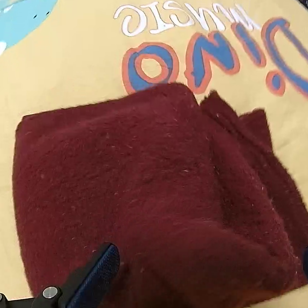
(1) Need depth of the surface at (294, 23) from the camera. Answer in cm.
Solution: 38.2 centimetres
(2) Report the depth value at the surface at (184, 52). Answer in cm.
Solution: 30.0 centimetres
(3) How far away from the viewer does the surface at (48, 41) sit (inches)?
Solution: 13.0 inches
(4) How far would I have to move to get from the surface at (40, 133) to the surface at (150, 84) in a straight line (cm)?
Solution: 14.4 centimetres
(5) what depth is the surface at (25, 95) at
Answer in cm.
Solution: 28.0 centimetres
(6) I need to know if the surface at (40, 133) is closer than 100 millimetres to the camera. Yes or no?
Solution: no
